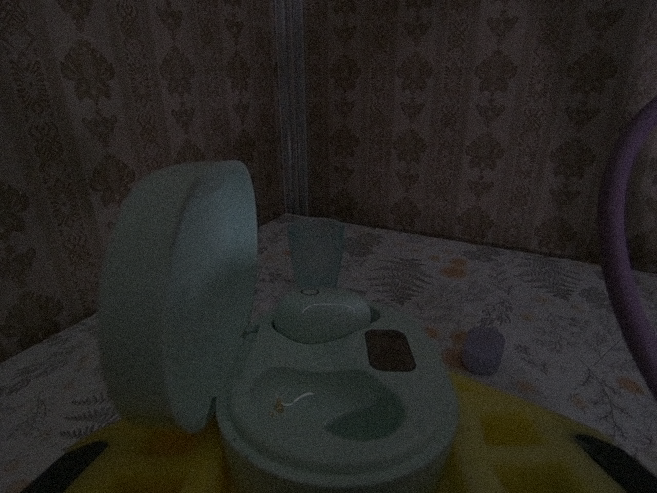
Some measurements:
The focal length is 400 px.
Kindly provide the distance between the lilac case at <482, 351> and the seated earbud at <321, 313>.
0.377 m.
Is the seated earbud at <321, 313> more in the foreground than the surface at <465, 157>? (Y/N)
Y.
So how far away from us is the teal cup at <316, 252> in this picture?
0.518 m.
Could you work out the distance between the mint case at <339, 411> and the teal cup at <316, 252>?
0.454 m.
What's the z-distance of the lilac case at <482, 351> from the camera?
0.410 m.
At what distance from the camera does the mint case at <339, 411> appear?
0.064 m.
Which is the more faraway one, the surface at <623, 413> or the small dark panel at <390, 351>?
The surface at <623, 413>.
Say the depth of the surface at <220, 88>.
0.685 m.
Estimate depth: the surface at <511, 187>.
0.726 m.
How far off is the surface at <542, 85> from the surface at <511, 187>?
0.174 m.
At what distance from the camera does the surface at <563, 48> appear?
0.622 m.
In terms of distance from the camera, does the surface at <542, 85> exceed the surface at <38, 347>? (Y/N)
Y.
